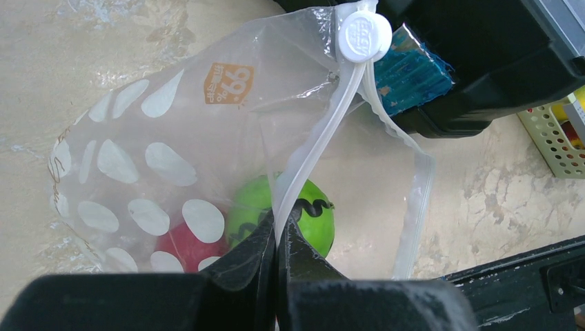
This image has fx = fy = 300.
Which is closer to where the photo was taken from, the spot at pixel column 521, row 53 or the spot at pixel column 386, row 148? The spot at pixel column 521, row 53
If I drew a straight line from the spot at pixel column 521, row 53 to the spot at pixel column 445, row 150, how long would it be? Around 23 centimetres
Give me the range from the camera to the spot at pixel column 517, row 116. Around 46 centimetres
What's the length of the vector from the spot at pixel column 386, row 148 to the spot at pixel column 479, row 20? Around 20 centimetres
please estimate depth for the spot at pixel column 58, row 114 Around 28 centimetres
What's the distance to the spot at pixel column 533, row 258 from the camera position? Around 46 centimetres
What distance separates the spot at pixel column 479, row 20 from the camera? Around 21 centimetres
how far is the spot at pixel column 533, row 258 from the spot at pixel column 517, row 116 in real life Around 22 centimetres
